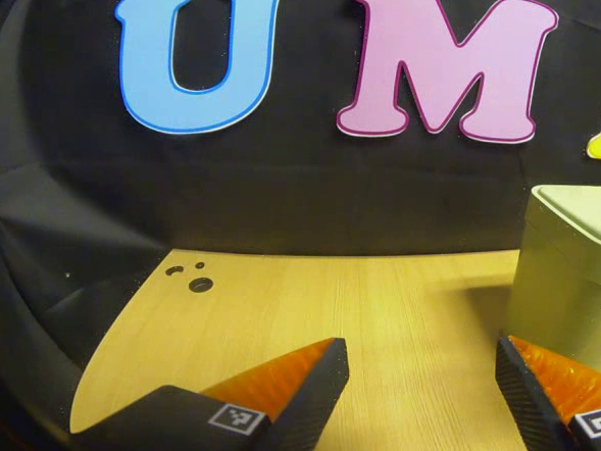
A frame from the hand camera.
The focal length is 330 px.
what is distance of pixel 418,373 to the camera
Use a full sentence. Measured from the camera, pixel 418,373 is 41.6 cm away.
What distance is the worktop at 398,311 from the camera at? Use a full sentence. The distance from the camera to the worktop at 398,311 is 55.0 cm.
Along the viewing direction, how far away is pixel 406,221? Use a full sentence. The distance from the camera to pixel 406,221 is 61.9 cm.
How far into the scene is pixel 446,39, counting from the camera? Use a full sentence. Pixel 446,39 lies at roughly 38.9 cm from the camera.
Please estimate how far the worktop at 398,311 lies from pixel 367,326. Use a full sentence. The estimated distance from pixel 367,326 to the worktop at 398,311 is 6.7 cm.
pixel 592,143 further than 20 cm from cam yes
